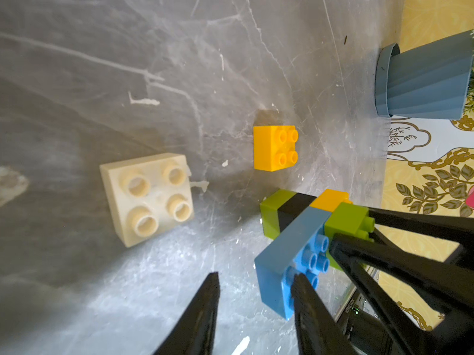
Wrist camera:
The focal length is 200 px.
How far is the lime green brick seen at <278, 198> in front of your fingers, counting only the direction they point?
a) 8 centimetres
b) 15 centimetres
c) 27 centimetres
a
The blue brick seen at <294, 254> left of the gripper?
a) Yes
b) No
b
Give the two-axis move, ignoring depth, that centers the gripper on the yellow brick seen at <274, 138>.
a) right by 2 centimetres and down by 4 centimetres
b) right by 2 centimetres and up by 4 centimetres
b
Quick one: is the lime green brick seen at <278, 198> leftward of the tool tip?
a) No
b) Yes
a
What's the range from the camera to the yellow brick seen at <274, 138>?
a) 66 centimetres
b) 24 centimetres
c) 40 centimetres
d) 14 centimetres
d
